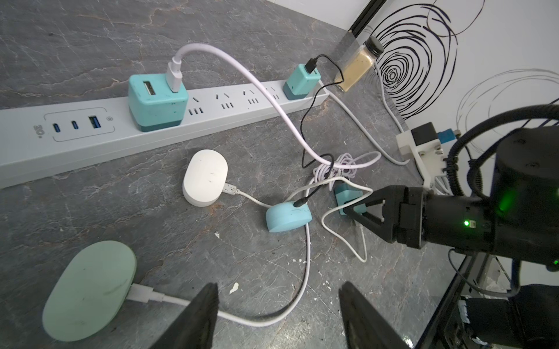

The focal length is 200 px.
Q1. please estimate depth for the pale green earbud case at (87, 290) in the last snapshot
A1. 5.3 inches

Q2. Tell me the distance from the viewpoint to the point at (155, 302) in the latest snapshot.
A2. 6.6 inches

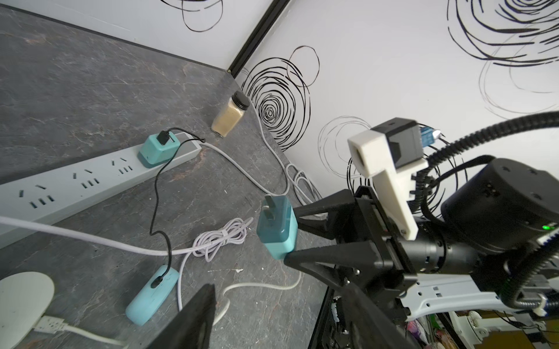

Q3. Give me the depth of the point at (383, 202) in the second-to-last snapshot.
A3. 10.5 inches

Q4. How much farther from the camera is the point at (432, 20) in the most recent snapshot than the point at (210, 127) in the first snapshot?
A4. 10.1 inches

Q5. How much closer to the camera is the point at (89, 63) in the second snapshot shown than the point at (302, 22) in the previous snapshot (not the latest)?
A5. 6.9 inches

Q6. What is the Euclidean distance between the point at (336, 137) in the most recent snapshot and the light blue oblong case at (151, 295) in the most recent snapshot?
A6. 24.1 inches

